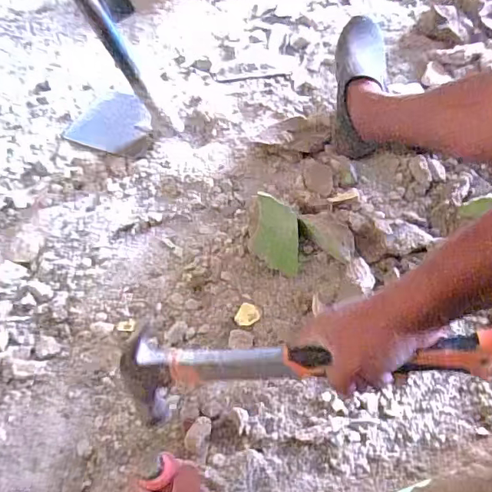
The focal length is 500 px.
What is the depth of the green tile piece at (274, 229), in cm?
76.2
